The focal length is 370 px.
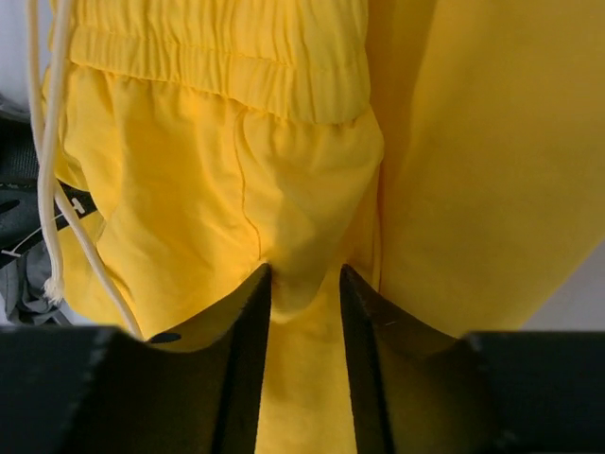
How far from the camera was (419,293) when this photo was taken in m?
0.14

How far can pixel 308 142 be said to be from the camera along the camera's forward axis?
12.2 cm

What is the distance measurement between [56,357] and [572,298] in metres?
0.14

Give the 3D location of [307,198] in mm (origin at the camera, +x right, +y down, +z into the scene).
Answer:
(3, -9, 128)

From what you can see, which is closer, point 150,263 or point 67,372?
point 67,372

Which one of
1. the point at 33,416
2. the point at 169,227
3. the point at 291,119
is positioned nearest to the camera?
the point at 33,416

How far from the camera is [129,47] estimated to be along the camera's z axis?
130mm

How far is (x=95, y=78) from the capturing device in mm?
142

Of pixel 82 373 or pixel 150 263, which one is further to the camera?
pixel 150 263

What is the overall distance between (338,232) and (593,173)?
8.1 cm

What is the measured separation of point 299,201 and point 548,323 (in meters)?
0.10

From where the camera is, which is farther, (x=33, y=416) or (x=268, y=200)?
(x=268, y=200)

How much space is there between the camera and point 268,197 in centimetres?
13.1

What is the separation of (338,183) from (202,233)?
73 mm

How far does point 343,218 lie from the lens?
132mm

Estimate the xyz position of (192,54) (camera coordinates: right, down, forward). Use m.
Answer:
(-0.037, -0.059, 0.125)

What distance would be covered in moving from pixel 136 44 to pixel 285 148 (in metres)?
0.07

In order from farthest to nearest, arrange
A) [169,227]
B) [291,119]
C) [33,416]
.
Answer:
[169,227], [291,119], [33,416]

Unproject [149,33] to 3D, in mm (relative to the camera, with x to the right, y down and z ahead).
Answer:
(-53, -68, 128)

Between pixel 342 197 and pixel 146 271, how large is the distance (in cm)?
9.2

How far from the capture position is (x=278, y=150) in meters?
0.12

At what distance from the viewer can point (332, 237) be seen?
135 millimetres

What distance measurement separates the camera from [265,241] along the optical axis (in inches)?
5.56
